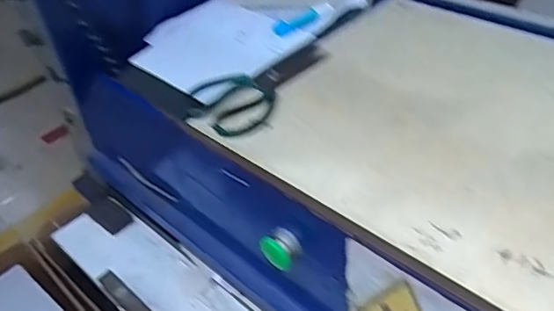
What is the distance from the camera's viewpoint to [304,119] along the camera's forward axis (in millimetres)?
639

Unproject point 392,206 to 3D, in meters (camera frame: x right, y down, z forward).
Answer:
(0.109, 0.049, 0.518)

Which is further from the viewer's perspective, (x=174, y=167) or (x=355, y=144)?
(x=174, y=167)

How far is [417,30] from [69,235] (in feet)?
2.09

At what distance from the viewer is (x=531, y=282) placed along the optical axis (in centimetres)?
43.8

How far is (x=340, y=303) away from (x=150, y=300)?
0.31 metres

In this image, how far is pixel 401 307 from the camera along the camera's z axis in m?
0.49

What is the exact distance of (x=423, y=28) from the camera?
773mm

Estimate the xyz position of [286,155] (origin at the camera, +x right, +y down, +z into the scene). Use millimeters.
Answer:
(10, 0, 582)

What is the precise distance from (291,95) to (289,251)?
7.74 inches

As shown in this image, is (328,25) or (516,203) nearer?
(516,203)

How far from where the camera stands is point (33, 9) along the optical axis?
803 mm

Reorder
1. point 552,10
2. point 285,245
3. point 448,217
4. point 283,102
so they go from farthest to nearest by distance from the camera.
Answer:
point 552,10 > point 283,102 > point 285,245 > point 448,217

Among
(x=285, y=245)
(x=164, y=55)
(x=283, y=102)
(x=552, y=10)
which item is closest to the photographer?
(x=285, y=245)

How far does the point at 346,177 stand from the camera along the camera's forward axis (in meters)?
0.55

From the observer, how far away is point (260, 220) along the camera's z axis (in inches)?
28.82

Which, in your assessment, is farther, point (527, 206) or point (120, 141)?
point (120, 141)

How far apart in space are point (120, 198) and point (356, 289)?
21.83 inches

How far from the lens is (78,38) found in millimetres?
837

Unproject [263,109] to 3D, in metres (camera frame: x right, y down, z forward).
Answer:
(-0.016, -0.055, 0.654)

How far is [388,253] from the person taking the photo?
46.6 cm

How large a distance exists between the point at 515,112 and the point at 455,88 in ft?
0.26

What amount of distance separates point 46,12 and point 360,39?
1.504ft
